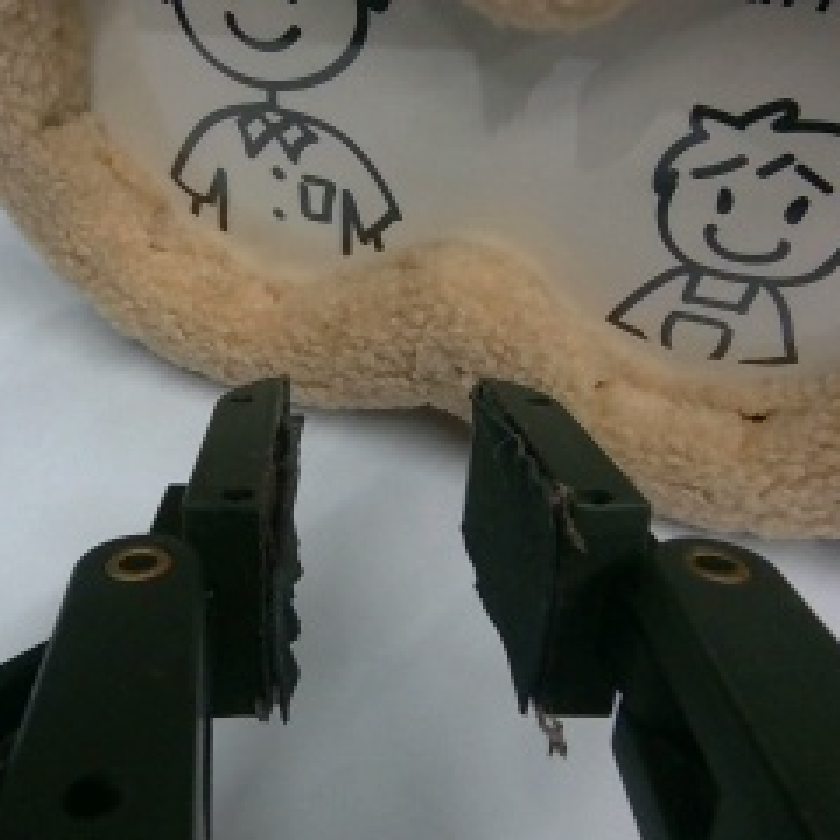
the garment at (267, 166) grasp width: 0.024 m
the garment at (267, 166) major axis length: 0.040 m
